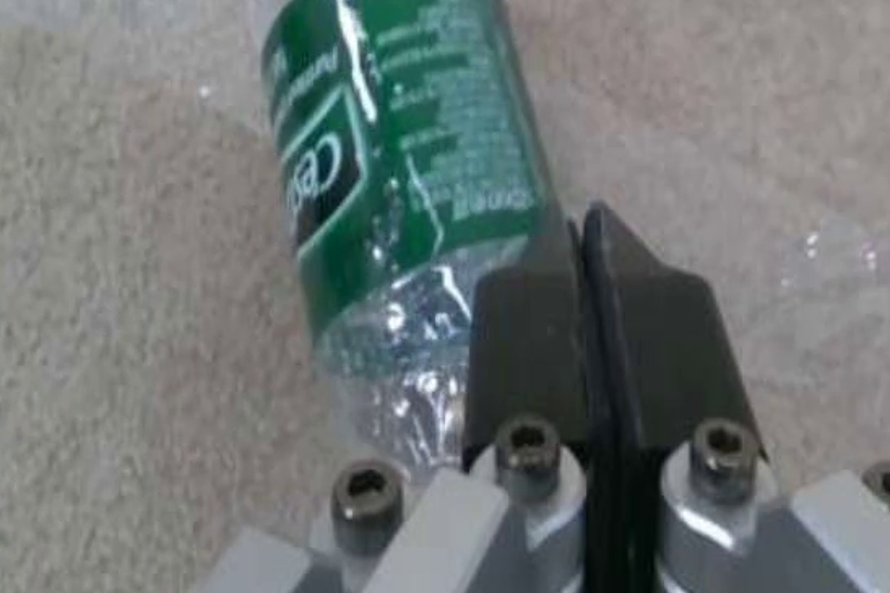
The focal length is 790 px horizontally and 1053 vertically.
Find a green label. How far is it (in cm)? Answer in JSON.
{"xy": [408, 145], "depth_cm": 16.4}
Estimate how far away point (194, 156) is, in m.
0.22
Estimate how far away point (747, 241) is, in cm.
23.0
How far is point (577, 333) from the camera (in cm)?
11.3
